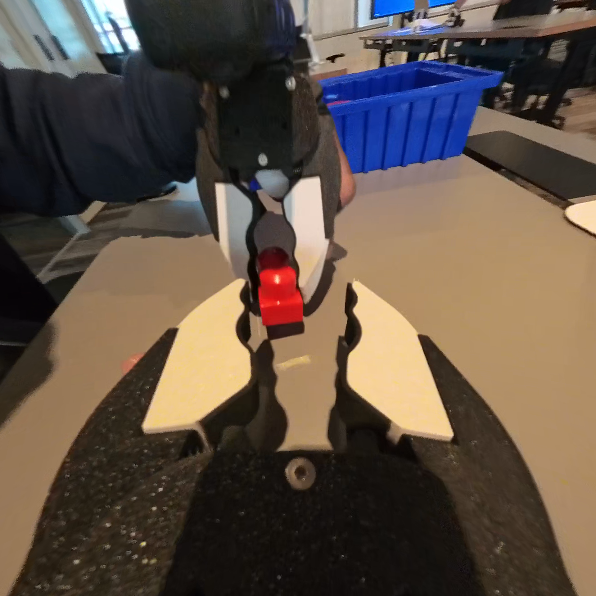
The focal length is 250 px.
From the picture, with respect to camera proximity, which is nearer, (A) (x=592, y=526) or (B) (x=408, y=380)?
(B) (x=408, y=380)

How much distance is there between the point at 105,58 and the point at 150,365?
257.1cm

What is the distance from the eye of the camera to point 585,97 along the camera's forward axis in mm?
2835

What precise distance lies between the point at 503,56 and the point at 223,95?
2685mm

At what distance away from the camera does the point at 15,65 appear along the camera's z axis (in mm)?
1871

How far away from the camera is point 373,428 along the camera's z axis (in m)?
0.068

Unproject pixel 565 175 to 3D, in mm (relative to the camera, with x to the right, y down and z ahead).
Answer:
(352, -161, 329)

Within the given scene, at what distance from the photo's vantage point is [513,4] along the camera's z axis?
2.357 meters

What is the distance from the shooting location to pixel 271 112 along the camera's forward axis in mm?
151

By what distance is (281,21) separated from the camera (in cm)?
10.9

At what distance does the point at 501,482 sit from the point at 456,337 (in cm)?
16.0

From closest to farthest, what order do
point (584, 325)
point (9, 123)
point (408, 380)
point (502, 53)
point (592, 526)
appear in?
point (408, 380)
point (592, 526)
point (584, 325)
point (9, 123)
point (502, 53)

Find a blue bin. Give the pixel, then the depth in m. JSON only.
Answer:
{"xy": [406, 119], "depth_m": 0.369}

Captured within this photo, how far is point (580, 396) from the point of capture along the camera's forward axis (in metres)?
0.153

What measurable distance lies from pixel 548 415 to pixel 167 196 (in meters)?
0.574

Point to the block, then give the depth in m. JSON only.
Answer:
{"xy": [280, 301], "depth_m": 0.184}

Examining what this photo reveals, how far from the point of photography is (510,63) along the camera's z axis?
1947mm

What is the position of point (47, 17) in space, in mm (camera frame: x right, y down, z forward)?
(-2233, -2495, 2224)

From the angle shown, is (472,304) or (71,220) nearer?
(472,304)
